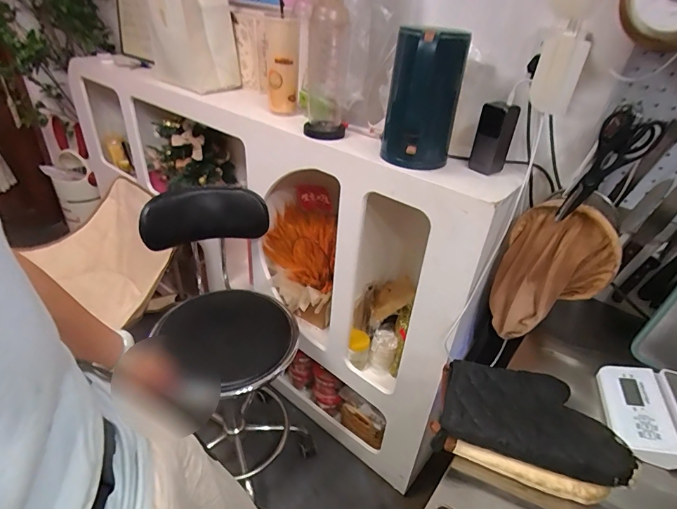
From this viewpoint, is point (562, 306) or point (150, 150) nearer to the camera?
point (562, 306)

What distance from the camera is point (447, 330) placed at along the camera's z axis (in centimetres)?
85.4

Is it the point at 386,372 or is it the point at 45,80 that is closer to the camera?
the point at 386,372

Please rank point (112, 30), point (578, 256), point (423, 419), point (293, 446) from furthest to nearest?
point (112, 30), point (293, 446), point (423, 419), point (578, 256)

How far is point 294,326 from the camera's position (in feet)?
3.67

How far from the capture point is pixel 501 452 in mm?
513

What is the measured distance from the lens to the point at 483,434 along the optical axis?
508 mm

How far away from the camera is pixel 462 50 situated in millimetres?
728

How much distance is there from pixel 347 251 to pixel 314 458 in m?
0.80

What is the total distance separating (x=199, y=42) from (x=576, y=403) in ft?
4.04

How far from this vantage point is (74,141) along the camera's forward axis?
2108 mm

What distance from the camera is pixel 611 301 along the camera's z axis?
851 mm

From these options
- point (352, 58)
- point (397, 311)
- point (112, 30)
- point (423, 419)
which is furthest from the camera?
point (112, 30)

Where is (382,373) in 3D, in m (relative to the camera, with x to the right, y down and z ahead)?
(0.131, 0.357, 1.201)

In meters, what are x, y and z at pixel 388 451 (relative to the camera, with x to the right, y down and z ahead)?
(0.152, 0.606, 1.233)

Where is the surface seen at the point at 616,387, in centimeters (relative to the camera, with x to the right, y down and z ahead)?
(44.6, 21.2, 64.4)

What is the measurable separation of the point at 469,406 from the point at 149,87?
1400 millimetres

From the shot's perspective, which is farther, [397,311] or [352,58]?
[397,311]

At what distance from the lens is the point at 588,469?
479mm

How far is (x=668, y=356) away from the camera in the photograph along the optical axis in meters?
0.68

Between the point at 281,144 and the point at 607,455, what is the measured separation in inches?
33.34

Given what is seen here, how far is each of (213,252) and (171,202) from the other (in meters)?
0.47

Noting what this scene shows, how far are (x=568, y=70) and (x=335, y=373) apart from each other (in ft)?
3.11
